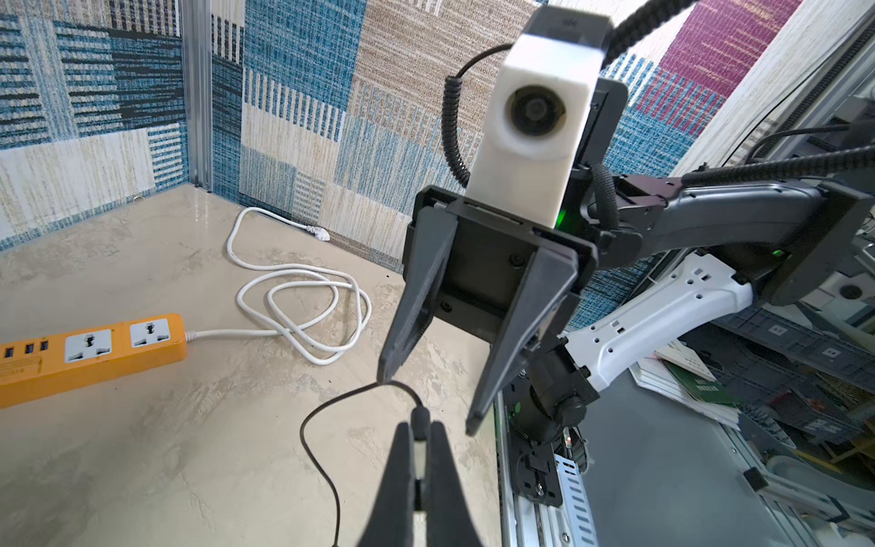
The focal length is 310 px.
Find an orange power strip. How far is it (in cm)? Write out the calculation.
Pixel: (77, 358)
Opposite edges: (83, 329), (95, 383)
Size in pixels = sqrt((95 - 83)^2 + (383 - 329)^2) = 55 px
Actual size ≈ 5.6 cm
Distance from the camera = focal length * actual size / size in pixels = 310 * 5.6 / 55 = 31.6 cm
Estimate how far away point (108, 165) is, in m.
0.515
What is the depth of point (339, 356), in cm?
45.5
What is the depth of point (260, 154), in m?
0.675
